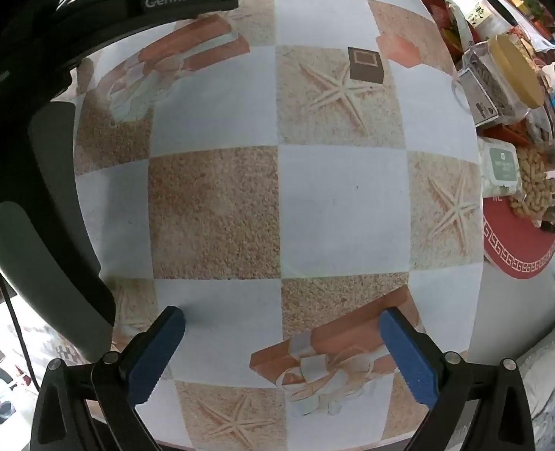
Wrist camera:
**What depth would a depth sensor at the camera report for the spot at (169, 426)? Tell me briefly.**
About 4.8 inches from the camera.

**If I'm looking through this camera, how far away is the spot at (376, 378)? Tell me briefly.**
I'd estimate 4.6 inches.

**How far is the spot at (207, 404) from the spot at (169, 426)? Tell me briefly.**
approx 2.2 inches

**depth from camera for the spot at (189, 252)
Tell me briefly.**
It's 4.6 inches away.

